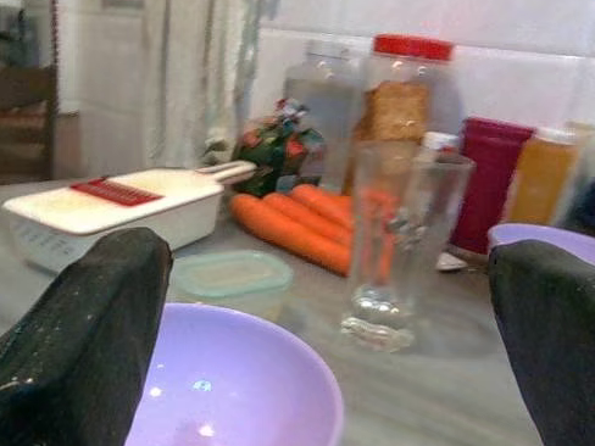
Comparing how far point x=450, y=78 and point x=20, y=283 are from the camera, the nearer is point x=20, y=283.
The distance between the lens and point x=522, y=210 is 0.555m.
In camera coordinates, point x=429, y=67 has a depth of 0.633m.
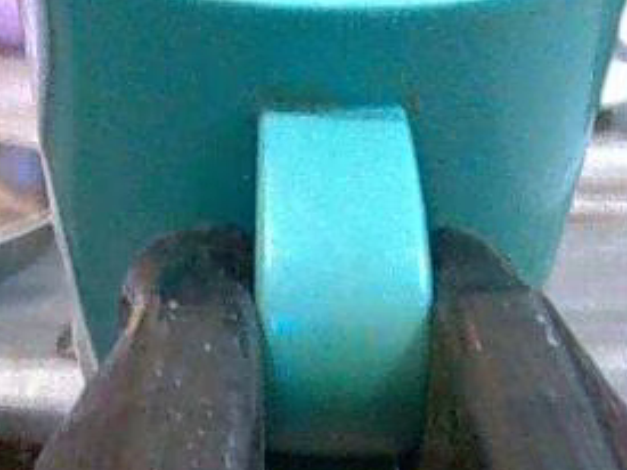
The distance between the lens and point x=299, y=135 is 0.084m.
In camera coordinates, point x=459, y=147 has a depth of 0.093m.
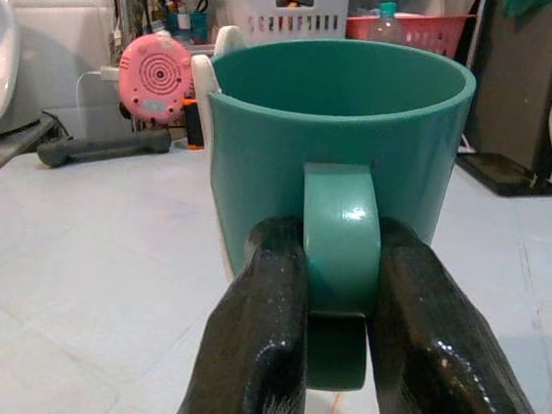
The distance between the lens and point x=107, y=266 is 0.365m.
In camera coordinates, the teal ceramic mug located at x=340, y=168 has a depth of 0.088m.
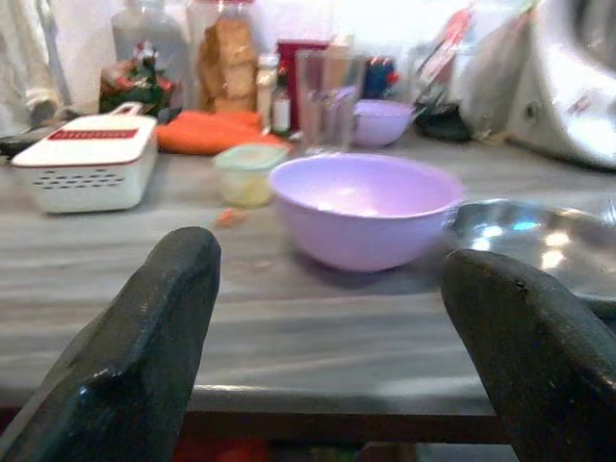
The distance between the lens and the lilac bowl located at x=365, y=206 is 0.348m.
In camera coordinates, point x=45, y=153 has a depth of 0.354m.
